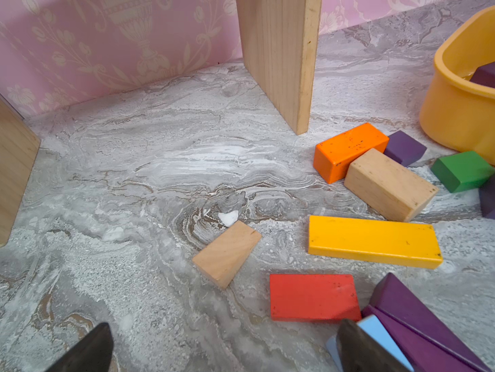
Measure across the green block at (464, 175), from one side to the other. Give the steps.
Physical span ≈ 3.2 cm
Opposite edges: (459, 153), (468, 189)
Apparent span = √((468 − 459)² + (189 − 153)²) = 37 px
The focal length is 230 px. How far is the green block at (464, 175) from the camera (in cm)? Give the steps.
Distance = focal length × physical span ÷ apparent span = 230 × 3.2 ÷ 37 = 19.9 cm
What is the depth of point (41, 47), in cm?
40.8
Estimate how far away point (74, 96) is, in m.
0.47
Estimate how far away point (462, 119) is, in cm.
19.7
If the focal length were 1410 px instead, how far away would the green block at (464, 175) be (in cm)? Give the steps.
Distance = focal length × physical span ÷ apparent span = 1410 × 3.2 ÷ 37 = 121.9 cm
